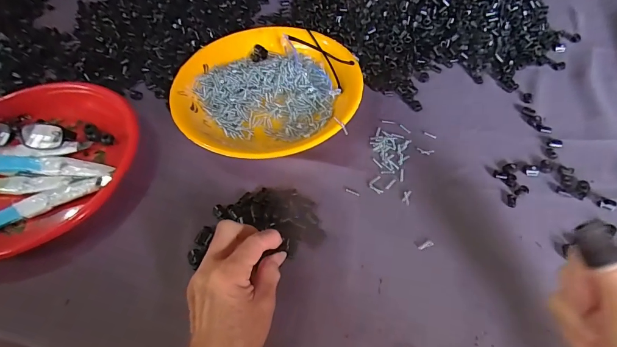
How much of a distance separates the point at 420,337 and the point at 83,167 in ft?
1.36

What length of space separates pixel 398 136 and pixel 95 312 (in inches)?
15.22

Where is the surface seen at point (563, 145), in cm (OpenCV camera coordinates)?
(30.2, -3.3, 41.2)

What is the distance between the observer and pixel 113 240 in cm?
37.6

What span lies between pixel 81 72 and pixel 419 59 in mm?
499

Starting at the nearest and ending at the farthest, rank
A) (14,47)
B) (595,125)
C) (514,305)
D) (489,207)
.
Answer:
(514,305), (489,207), (595,125), (14,47)

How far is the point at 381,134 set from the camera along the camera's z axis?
0.44 meters

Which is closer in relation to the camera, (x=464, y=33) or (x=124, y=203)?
(x=124, y=203)

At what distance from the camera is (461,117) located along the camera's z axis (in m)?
0.45

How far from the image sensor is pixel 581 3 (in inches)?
22.82

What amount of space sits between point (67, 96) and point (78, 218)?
0.517 feet

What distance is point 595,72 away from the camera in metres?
0.48

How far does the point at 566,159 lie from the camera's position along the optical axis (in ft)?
1.32

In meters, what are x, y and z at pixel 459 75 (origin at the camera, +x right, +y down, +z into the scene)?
(0.214, -0.140, 0.492)

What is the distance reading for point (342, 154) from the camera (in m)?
0.42

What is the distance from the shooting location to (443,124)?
0.44m

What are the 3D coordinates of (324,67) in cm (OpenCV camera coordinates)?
(2.3, -14.9, 48.5)

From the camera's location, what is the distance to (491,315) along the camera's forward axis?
12.34 inches

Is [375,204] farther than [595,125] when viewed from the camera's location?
No

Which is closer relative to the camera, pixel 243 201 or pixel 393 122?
pixel 243 201

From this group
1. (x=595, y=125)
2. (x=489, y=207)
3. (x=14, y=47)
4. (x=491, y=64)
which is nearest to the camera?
(x=489, y=207)

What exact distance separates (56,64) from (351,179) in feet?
1.60

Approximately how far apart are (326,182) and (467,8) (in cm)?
35.2
